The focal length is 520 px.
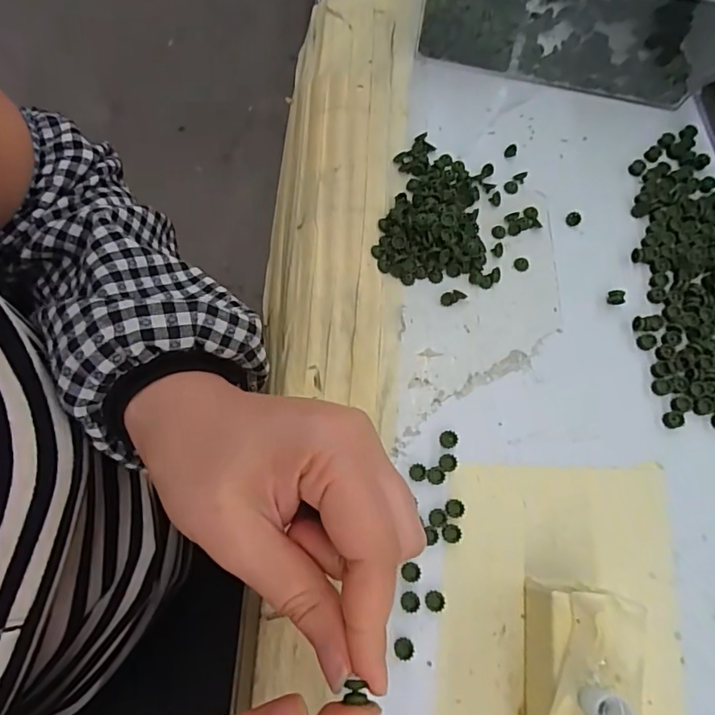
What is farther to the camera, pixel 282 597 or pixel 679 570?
pixel 679 570

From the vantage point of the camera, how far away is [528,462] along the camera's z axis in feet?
0.899

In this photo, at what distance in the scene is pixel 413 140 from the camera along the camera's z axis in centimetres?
32.3

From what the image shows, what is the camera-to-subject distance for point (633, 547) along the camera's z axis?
264 millimetres

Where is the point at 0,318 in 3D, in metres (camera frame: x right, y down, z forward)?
(-0.140, -0.015, 0.195)

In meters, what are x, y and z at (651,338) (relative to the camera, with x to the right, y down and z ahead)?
(0.158, -0.010, 0.292)

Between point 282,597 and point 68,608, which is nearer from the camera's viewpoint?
point 282,597

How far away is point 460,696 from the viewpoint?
241 millimetres

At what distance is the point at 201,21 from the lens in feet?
4.305

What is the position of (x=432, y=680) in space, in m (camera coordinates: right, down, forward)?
(0.034, 0.147, 0.242)

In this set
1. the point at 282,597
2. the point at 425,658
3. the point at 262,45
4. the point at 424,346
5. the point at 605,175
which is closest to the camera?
the point at 282,597

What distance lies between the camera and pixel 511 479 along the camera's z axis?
0.887 feet

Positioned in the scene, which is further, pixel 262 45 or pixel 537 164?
pixel 262 45

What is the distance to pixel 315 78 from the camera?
0.332 m

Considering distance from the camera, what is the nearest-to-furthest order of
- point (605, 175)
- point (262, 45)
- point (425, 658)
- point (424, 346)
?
point (425, 658) → point (424, 346) → point (605, 175) → point (262, 45)

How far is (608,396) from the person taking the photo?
0.935 feet

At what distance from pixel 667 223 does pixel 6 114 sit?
0.356 meters

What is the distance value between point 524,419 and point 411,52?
0.248m

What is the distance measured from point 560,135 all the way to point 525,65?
5.3cm

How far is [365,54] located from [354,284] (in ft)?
0.539

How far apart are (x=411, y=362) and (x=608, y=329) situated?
0.365ft

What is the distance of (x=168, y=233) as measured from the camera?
11.70 inches

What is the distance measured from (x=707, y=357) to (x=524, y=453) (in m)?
0.112
